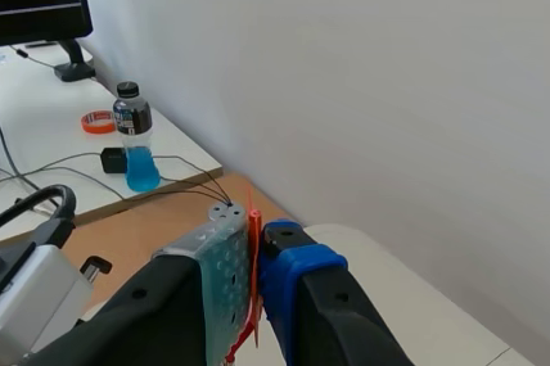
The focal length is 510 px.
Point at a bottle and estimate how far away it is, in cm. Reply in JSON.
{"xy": [133, 111], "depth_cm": 93.9}
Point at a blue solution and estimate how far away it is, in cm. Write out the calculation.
Pixel: (140, 171)
Endpoints: (143, 147), (143, 191)
Span in pixels = 191 - 147 = 44 px
True span ~ 9.4 cm
Distance = focal length * true span / span in pixels = 510 * 9.4 / 44 = 109.0 cm
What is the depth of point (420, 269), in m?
0.780
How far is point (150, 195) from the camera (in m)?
1.052
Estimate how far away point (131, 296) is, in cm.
8.9
